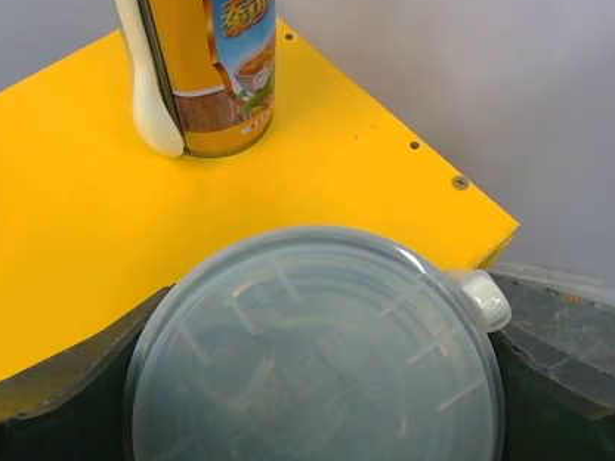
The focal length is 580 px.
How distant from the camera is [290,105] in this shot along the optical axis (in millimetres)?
314

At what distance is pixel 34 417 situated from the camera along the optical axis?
7.0cm

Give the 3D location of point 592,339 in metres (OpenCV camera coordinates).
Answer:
(0.313, 0.119, 0.622)

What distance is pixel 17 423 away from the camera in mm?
65

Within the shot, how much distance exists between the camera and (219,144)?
0.286 metres

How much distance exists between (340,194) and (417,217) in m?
0.040

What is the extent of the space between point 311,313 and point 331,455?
24mm

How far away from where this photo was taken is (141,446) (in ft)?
0.323

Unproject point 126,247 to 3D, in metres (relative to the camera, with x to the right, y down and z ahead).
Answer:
(-0.084, 0.008, 0.271)

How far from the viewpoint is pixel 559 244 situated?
60.3cm

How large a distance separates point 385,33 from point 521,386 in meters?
0.379

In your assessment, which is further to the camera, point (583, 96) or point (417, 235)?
point (583, 96)

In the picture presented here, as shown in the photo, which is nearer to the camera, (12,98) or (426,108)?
(12,98)

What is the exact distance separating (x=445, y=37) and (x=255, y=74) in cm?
21.1

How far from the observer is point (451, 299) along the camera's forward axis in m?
0.102

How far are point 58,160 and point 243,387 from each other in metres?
0.232

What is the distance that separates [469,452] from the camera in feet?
0.319

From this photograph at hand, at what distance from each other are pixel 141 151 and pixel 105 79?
0.053 metres

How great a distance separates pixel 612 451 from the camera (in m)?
0.062

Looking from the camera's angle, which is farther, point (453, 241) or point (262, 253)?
point (453, 241)

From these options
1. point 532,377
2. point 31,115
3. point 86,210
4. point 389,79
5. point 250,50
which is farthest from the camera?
point 389,79

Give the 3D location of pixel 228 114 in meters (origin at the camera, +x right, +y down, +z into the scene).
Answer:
(-0.037, -0.054, 0.271)

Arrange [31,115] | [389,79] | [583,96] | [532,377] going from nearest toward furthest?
[532,377] → [31,115] → [583,96] → [389,79]
